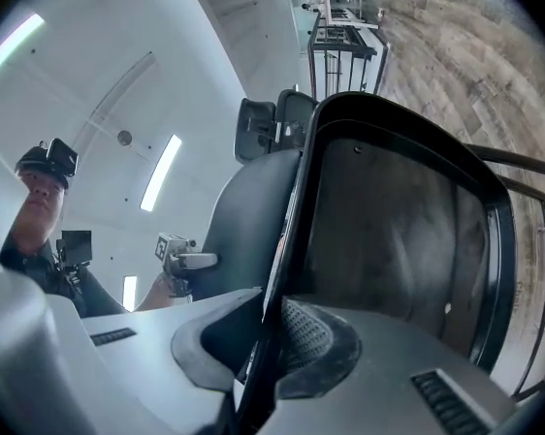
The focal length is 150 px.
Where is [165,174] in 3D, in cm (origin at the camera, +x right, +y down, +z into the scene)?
(-150.9, -59.8, 173.2)

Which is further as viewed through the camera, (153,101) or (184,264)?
(153,101)

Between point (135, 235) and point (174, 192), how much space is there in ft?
3.809

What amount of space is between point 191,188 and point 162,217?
3.095 feet

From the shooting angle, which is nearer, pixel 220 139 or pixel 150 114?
pixel 150 114

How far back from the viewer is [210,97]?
2282 millimetres

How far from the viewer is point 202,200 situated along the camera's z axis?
3462 mm

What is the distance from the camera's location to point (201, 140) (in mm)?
2977

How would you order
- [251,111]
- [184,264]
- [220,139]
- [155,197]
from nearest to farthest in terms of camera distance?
1. [184,264]
2. [251,111]
3. [155,197]
4. [220,139]

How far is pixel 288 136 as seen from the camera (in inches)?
24.39

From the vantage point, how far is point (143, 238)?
7.213 ft

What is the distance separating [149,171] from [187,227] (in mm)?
1522

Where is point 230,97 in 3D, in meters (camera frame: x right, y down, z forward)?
(-0.787, -2.281, 2.232)

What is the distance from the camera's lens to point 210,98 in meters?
2.313

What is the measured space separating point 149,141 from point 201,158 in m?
1.275

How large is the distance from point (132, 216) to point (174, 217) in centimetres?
89.9

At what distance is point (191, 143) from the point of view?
109.04 inches

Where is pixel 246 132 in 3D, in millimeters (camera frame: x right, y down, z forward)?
(-114, -384, 595)

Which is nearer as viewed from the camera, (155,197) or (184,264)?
(184,264)

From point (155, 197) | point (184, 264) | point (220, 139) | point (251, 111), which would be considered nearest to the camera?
point (184, 264)

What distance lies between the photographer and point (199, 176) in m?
3.219

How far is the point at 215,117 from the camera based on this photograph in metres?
3.048

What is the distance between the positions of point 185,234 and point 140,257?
115.7 cm
